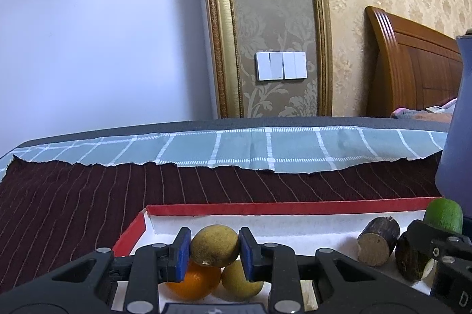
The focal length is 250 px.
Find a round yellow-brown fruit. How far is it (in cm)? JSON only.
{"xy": [215, 246], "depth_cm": 13.4}
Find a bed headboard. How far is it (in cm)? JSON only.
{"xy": [419, 65], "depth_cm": 73.3}
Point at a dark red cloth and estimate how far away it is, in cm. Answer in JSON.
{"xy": [47, 214], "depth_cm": 28.7}
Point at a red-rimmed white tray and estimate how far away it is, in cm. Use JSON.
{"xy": [307, 227], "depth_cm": 21.6}
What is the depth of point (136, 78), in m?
0.760
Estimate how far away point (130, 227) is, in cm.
20.3
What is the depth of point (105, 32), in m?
0.671
